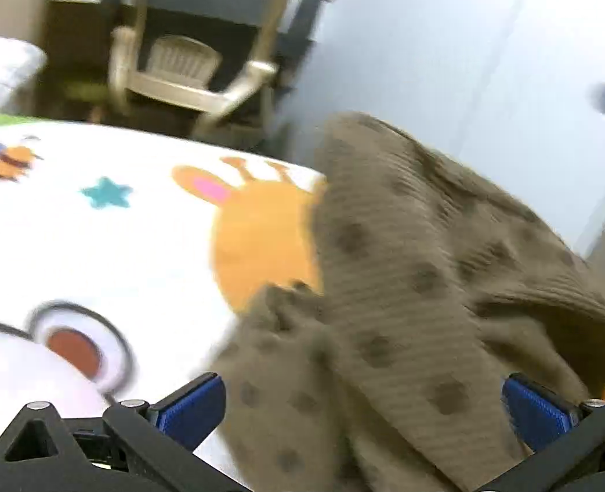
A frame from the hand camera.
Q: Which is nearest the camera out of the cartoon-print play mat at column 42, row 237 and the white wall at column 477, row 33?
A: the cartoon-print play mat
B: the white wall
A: A
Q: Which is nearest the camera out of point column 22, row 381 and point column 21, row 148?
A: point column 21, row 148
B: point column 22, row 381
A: B
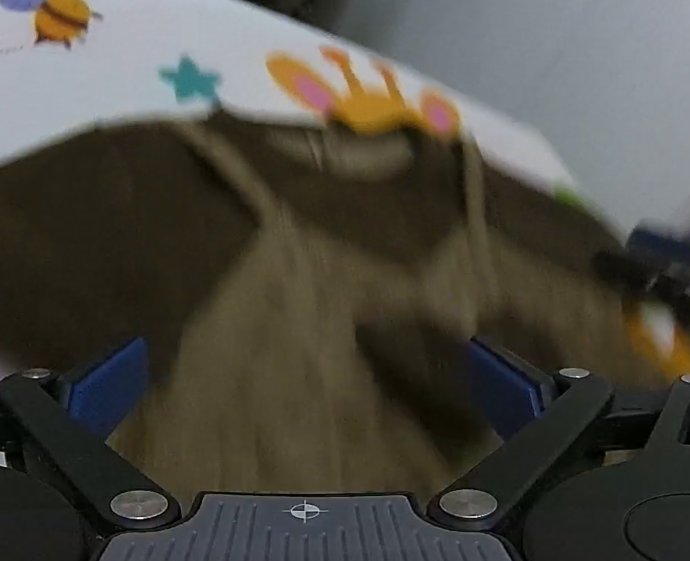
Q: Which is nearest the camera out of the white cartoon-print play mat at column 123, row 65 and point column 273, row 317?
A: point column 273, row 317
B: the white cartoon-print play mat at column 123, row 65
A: A
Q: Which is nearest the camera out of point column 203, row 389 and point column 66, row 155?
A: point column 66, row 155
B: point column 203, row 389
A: B
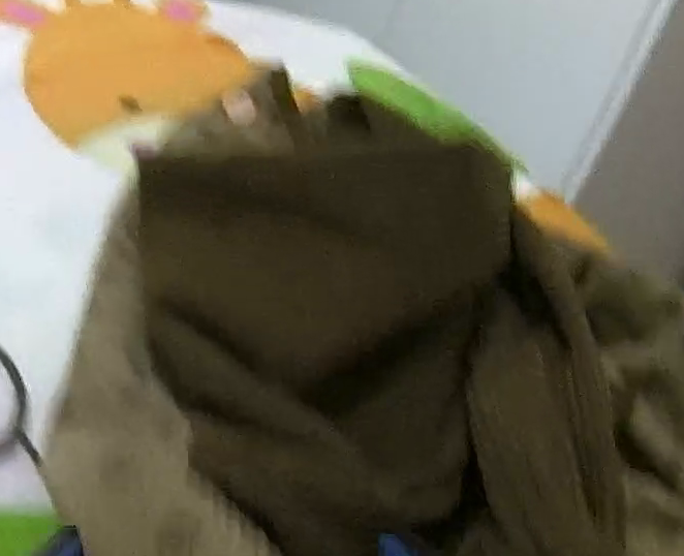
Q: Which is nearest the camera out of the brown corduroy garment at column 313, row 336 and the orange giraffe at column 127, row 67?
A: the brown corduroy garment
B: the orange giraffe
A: A
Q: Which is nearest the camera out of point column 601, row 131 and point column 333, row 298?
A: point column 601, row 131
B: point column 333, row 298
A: B
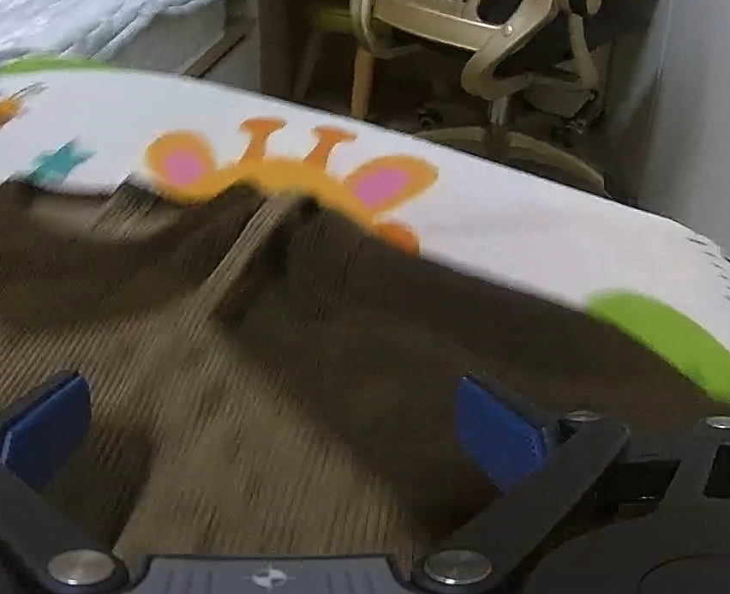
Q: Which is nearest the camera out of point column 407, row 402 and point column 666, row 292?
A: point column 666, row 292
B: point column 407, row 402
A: B
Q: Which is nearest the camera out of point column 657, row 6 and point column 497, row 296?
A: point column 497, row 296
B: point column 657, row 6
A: A
